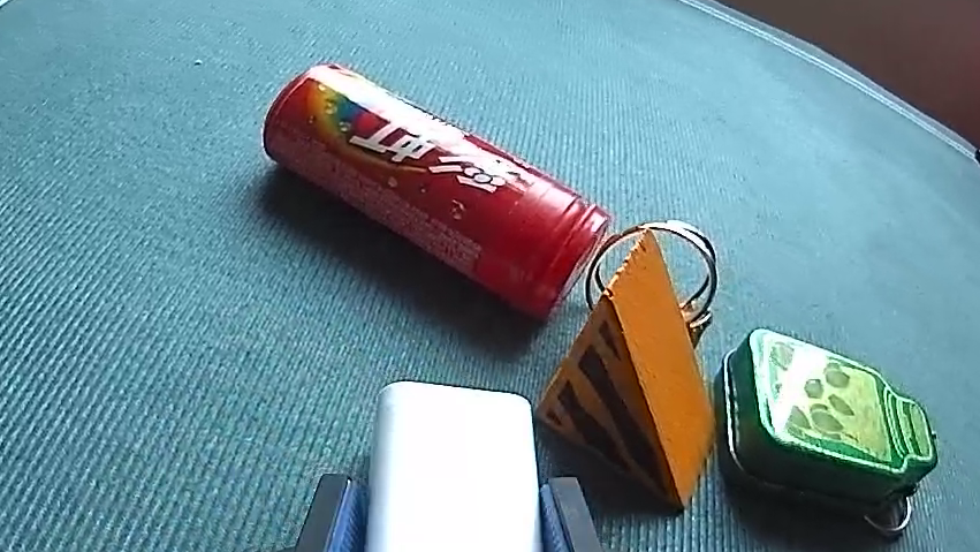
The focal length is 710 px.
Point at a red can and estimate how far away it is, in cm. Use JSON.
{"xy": [432, 183], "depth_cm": 16.8}
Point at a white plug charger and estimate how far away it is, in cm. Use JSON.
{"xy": [455, 504], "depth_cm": 11.0}
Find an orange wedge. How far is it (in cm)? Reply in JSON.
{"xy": [633, 377], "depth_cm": 13.7}
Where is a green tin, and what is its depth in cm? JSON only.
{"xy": [823, 425], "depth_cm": 15.3}
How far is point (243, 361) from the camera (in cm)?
14.9
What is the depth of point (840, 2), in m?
0.57
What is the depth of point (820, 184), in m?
0.29
